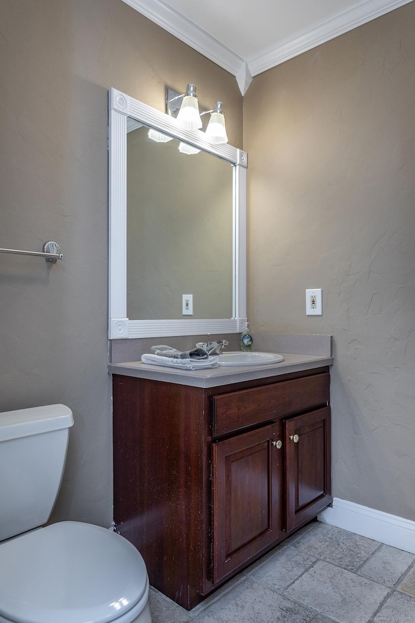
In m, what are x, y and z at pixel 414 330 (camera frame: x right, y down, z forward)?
(0.88, 0.08, 1.81)

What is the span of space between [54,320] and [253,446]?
0.87 meters

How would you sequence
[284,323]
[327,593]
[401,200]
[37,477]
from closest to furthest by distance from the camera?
[37,477] < [327,593] < [401,200] < [284,323]

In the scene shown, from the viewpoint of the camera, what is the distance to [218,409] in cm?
141

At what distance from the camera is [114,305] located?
1742 millimetres

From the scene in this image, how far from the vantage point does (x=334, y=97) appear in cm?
206

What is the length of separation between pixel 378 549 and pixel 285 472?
0.56 m

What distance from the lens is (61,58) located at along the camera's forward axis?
1.60m

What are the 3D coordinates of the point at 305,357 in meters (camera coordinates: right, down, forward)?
(0.46, 0.22, 2.03)

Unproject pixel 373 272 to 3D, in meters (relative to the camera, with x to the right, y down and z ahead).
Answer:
(0.75, -0.17, 1.92)

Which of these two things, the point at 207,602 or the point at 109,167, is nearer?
the point at 207,602

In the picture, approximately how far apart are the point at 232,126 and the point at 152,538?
206 centimetres

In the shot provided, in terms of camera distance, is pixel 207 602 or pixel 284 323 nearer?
pixel 207 602

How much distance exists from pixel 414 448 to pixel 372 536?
45cm

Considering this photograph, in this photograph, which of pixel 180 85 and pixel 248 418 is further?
pixel 180 85

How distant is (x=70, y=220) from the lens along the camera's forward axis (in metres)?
1.63

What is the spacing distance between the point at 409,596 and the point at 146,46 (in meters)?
2.43

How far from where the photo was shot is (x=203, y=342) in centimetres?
208

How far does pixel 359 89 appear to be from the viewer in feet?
6.48

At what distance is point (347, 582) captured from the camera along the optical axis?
5.18 ft

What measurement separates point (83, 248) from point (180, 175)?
0.68m

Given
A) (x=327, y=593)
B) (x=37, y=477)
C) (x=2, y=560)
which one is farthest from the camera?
(x=327, y=593)

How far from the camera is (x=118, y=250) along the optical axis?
1.76 metres
